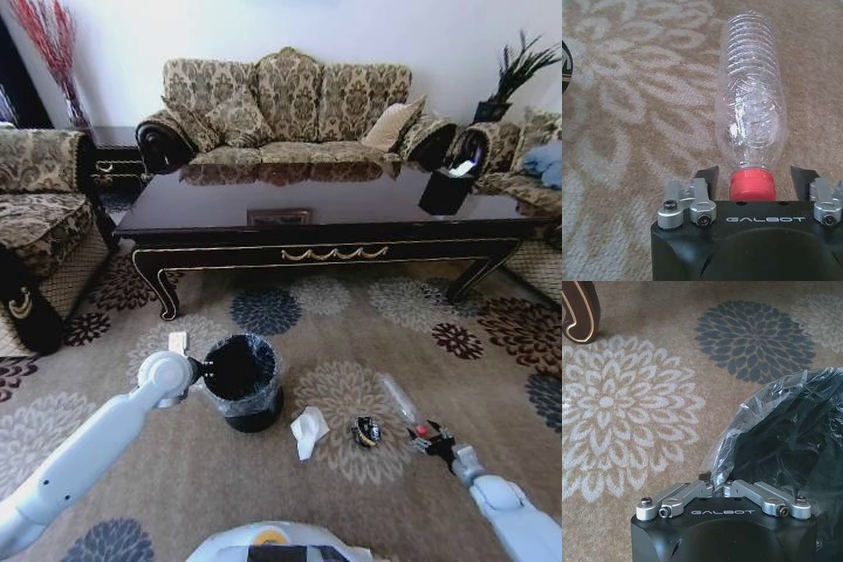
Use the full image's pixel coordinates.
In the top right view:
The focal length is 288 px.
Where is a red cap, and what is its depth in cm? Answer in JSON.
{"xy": [751, 186], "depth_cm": 18.6}
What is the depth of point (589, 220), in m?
0.180
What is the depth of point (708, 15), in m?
0.404
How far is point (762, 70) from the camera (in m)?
0.261
